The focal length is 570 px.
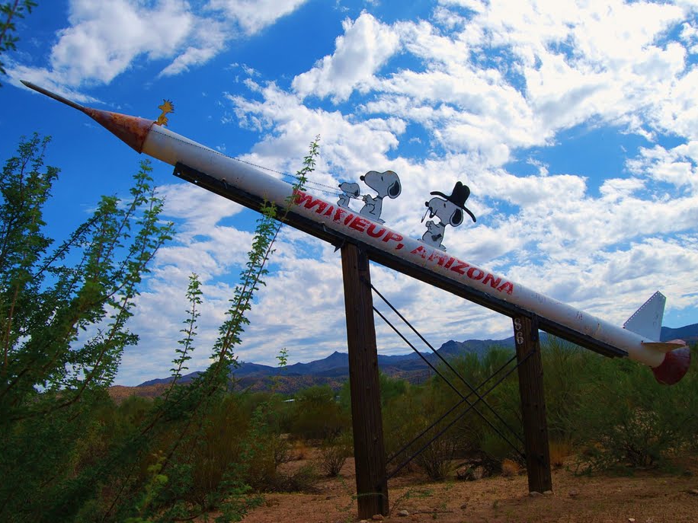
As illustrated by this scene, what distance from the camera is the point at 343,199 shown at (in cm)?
728

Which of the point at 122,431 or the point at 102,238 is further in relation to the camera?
the point at 122,431

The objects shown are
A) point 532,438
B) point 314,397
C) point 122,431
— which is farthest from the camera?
point 314,397

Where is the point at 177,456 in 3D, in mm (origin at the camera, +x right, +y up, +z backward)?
(-907, -1035, -3025)

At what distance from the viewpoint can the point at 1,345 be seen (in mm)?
2564

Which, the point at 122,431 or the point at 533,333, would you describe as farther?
the point at 533,333

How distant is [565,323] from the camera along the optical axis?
8.66m

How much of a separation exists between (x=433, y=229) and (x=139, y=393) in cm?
2103

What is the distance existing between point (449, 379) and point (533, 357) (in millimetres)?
5675

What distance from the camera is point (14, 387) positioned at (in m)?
2.35

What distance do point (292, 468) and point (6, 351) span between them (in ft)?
33.1

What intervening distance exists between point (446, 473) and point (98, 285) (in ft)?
32.5

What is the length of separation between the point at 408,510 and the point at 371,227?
372cm

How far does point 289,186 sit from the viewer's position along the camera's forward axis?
6.95 meters

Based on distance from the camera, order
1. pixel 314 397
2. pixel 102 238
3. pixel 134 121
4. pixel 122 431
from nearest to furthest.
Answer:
pixel 102 238 → pixel 122 431 → pixel 134 121 → pixel 314 397

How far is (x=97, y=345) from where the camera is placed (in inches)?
121

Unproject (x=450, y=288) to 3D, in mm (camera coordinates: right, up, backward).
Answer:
(1448, -390, -8019)

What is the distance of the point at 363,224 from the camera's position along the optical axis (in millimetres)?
7236

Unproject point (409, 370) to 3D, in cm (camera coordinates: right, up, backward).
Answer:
(803, -1440, -7466)

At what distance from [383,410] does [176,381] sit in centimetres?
1122

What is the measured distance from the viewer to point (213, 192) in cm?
693

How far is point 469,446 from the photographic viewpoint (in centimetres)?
1257

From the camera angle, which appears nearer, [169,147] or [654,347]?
[169,147]
